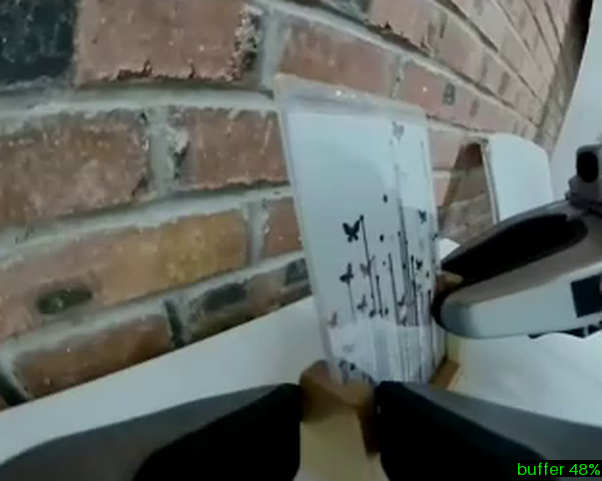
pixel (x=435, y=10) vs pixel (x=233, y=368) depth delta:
4 centimetres
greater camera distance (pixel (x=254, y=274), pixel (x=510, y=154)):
pixel (x=510, y=154)
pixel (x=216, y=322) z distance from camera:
21 centimetres
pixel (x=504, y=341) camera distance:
20 centimetres
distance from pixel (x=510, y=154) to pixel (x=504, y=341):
33 centimetres
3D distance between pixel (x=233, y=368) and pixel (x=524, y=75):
64 centimetres
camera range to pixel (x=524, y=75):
41 centimetres
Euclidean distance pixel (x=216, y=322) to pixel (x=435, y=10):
33 centimetres
